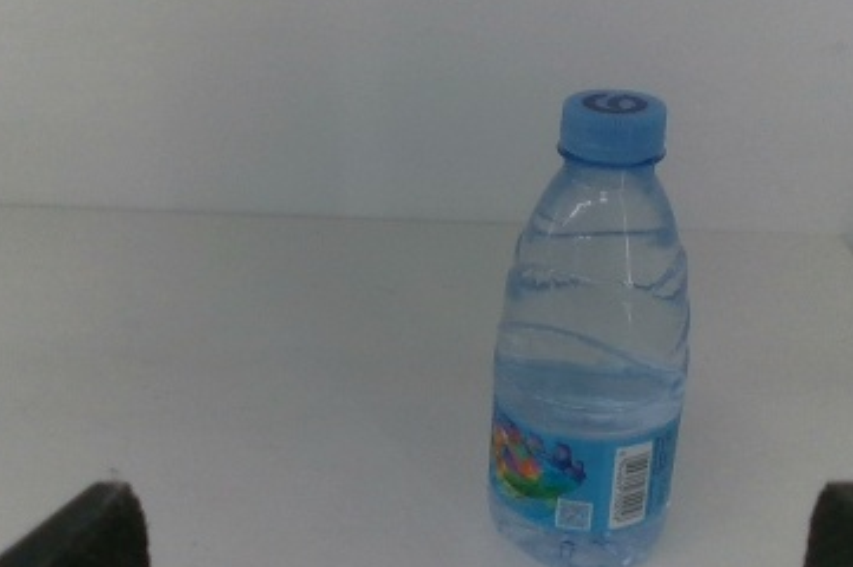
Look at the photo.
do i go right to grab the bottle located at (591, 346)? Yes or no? yes
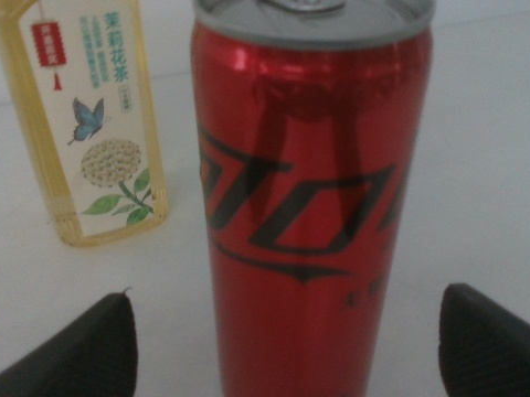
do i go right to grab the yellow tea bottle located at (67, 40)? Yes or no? no
